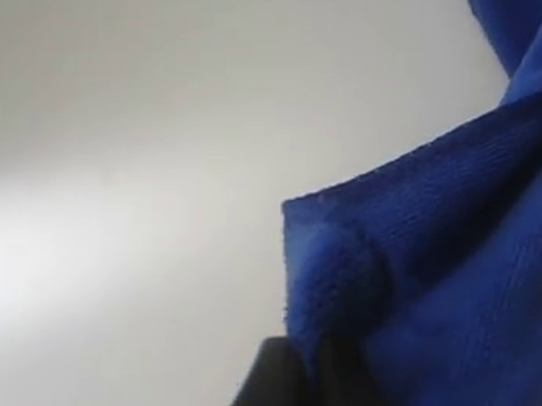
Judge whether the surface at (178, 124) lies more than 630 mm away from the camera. no
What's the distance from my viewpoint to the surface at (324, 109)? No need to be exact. Seen from the camera, the surface at (324, 109) lies at a depth of 403 mm.
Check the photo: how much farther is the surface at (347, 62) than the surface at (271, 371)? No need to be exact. The depth gap between the surface at (271, 371) and the farther surface at (347, 62) is 286 mm.
